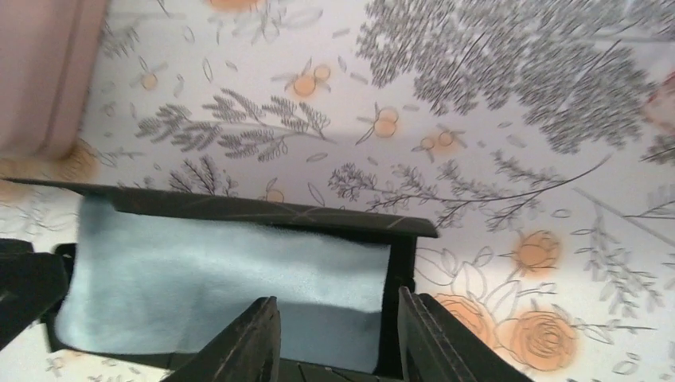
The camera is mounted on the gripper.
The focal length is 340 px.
Operator: Which sideways move, left or right, lines the gripper up with the pink case located at (50, 28)?
A. right B. left
Robot: B.
Operator: In the image, to move the light-blue cloth located at (172, 274) to the pink case located at (50, 28), is the direction down or up?
A. up B. down
Robot: A.
Operator: With the pink case located at (50, 28) as the goal, is the required motion of the light-blue cloth located at (172, 274) to the left or to the right in the image?
A. left B. right
Robot: A.
